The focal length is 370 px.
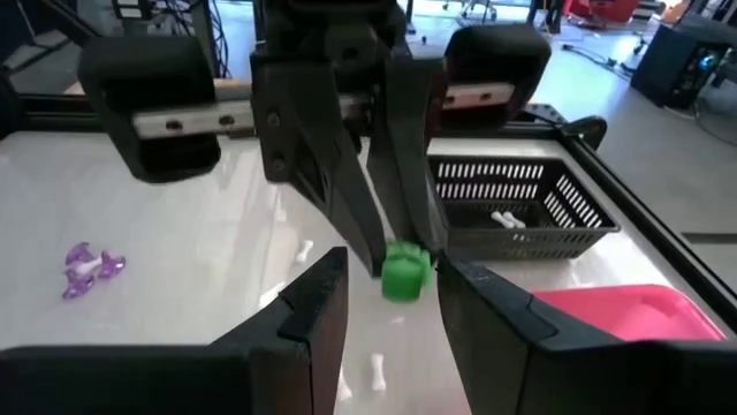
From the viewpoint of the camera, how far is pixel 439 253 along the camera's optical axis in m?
0.118

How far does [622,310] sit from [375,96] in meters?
0.235

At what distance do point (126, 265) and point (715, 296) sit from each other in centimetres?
50.8

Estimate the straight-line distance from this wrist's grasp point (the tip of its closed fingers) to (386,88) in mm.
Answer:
71

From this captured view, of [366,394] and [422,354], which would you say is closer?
[366,394]

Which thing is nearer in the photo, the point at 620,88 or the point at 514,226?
the point at 514,226

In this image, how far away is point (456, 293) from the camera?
3.55 inches

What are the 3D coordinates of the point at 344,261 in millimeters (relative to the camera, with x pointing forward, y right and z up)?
(96, -6, -14)

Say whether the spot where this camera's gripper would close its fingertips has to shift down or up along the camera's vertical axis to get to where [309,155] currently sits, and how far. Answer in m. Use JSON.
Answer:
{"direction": "up", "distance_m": 0.039}

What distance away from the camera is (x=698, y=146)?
2.384m

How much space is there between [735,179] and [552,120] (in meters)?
2.389

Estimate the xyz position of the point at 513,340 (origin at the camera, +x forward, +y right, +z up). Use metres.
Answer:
(0.066, 0.026, -0.024)

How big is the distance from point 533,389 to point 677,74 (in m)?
3.551

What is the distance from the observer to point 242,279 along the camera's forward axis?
0.312m

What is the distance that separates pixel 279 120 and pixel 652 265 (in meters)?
0.389

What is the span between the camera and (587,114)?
2.642 meters

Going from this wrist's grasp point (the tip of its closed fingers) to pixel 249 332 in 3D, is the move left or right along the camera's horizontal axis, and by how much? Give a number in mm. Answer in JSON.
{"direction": "left", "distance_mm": 30}

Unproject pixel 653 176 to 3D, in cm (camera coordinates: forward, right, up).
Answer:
(206.5, 159.4, 15.8)

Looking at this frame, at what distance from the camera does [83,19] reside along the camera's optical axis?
424 millimetres

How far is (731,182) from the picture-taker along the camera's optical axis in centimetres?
207.4

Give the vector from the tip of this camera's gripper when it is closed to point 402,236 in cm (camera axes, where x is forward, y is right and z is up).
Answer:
(2.2, 0.2, 0.8)

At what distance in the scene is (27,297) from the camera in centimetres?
28.3

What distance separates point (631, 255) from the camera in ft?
1.210

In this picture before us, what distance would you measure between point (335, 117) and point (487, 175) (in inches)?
11.60

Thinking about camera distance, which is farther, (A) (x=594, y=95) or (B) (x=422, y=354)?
(A) (x=594, y=95)

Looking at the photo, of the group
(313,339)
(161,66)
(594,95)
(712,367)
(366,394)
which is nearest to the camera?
(712,367)

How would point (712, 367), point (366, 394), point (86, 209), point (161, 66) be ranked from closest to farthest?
1. point (712, 367)
2. point (161, 66)
3. point (366, 394)
4. point (86, 209)
